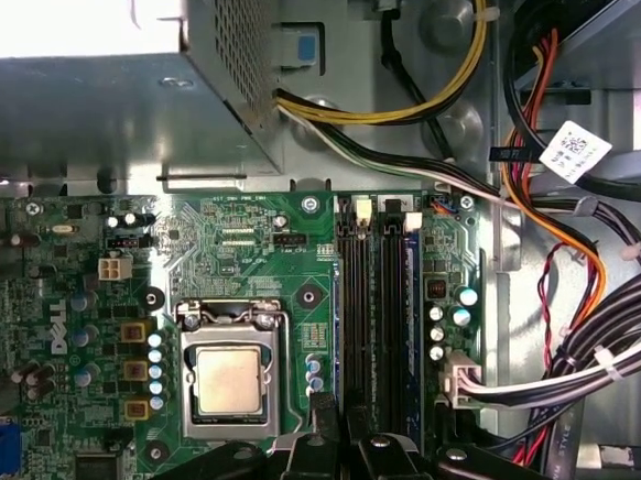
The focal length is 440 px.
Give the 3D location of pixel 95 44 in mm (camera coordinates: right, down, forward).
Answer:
(-33, -29, 63)

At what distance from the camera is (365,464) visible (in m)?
0.098

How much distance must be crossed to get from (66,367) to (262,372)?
0.095 m

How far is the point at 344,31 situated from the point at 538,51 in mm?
89

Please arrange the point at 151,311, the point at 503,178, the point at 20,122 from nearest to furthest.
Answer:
the point at 20,122, the point at 503,178, the point at 151,311

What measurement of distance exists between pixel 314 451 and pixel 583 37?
0.160 metres

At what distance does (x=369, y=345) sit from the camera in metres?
0.200

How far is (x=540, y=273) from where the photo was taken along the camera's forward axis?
0.213 meters

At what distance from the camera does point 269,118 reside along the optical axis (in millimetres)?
166

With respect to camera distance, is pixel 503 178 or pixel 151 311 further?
pixel 151 311

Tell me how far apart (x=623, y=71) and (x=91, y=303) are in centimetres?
25.7

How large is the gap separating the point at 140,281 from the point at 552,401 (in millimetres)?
177

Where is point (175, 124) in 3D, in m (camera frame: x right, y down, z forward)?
(-0.036, -0.029, 0.107)

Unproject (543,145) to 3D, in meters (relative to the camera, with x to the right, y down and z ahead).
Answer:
(0.068, -0.029, 0.134)

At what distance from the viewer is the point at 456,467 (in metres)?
0.098

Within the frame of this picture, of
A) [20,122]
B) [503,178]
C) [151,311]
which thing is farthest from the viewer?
[151,311]

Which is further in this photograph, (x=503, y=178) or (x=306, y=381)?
(x=306, y=381)

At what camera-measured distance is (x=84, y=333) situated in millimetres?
199

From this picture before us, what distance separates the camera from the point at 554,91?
20.5 cm

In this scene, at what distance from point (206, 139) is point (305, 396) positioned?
0.435 ft

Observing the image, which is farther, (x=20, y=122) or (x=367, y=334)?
(x=367, y=334)

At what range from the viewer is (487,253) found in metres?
0.211

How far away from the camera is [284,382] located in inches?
8.04
